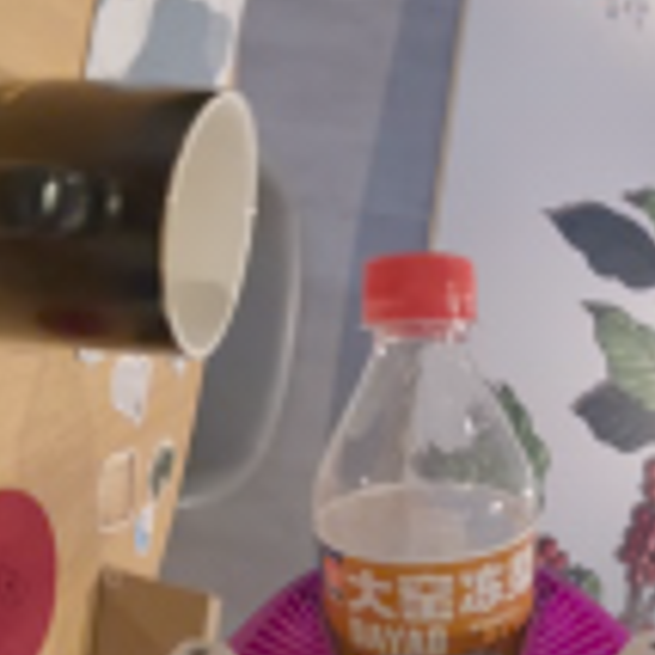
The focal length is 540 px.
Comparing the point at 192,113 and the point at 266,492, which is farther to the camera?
the point at 266,492

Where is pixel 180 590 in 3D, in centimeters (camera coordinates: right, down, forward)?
(-9.3, 15.1, 28.2)

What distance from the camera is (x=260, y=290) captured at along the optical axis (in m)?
1.069

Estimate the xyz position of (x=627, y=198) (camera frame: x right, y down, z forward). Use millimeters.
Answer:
(720, -331, 1144)

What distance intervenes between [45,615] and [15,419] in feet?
0.362

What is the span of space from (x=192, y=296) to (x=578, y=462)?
46.15 inches

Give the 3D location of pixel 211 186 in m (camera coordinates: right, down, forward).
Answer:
(-0.044, -0.051, 0.190)

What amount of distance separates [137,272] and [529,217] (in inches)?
46.17

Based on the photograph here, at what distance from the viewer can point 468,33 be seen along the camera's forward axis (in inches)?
47.65

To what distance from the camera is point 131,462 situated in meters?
0.365

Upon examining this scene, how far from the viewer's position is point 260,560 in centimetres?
121.0

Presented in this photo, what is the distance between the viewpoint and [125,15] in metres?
0.236

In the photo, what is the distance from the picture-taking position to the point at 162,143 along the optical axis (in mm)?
127

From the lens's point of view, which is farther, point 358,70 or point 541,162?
point 358,70

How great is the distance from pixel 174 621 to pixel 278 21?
1.424 m

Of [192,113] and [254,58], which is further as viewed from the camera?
[254,58]

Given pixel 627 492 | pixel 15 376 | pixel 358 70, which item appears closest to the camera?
pixel 15 376

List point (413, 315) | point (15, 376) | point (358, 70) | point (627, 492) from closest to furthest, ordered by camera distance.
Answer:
point (413, 315) → point (15, 376) → point (627, 492) → point (358, 70)

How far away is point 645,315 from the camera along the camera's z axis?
44.19 inches

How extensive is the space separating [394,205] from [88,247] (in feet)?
3.784

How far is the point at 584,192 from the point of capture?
115.2cm

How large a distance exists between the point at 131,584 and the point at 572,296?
3.671 feet

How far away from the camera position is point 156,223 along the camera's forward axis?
0.124 metres
